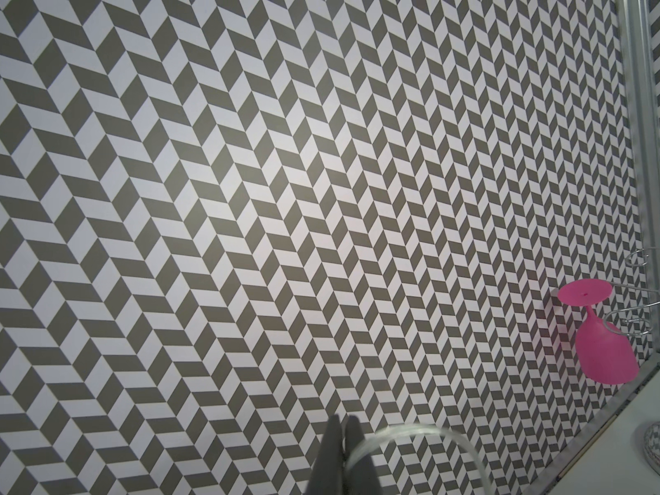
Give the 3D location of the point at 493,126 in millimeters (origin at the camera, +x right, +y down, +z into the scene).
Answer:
(258, -178, 449)

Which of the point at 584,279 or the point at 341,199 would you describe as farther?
the point at 584,279

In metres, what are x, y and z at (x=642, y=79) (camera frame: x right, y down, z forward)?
(0.579, -0.294, 0.533)

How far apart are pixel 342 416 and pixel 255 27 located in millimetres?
484

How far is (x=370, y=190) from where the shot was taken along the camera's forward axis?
1.273ft

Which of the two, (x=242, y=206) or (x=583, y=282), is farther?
(x=583, y=282)

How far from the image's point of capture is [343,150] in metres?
0.371

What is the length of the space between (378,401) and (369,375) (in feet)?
0.149

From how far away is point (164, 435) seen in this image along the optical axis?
12.69 inches

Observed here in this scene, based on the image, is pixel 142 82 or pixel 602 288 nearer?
pixel 142 82

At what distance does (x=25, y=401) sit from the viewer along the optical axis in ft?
0.897

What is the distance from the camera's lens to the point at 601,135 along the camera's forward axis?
0.533m

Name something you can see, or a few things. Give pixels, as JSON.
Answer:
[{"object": "pink glass", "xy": [604, 355]}, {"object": "wire", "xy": [406, 429]}]

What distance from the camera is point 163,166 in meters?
0.302

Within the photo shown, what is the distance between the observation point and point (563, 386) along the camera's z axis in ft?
1.818

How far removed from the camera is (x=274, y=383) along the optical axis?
0.361m

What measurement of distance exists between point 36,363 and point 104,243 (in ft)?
0.433

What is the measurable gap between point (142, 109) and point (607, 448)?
943mm
